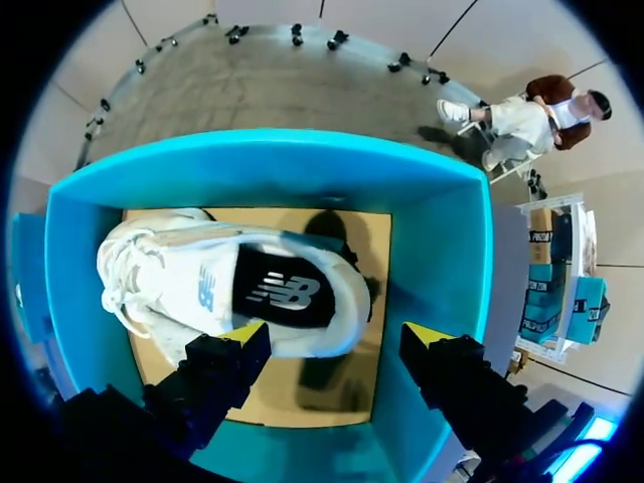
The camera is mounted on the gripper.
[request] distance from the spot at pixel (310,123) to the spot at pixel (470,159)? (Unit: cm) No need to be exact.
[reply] 109 centimetres
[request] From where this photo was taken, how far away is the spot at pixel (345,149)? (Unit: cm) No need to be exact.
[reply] 9 centimetres
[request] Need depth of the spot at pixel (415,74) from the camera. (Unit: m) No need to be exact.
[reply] 1.12 metres
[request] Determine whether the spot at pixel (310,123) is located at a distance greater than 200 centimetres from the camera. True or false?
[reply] False
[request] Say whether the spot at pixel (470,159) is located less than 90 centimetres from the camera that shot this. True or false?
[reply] False
